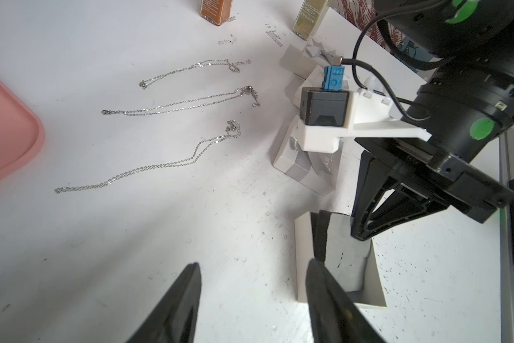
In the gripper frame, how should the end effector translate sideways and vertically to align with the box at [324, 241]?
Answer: right by 6.7 centimetres, down by 7.1 centimetres
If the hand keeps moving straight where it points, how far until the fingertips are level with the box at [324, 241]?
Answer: 7.8 centimetres
